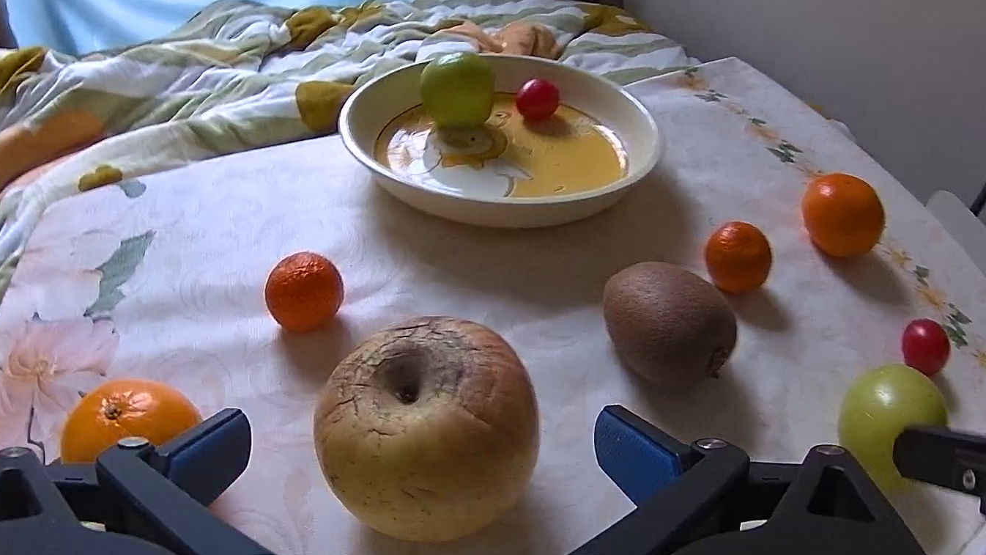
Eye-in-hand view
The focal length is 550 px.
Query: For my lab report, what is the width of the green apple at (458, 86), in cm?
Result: about 4.7 cm
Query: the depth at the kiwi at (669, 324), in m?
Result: about 0.195 m
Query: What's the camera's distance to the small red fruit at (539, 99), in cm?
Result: about 35.3 cm
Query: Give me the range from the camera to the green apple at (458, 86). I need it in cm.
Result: about 32.7 cm
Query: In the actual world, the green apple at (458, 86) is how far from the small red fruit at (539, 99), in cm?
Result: about 6.3 cm
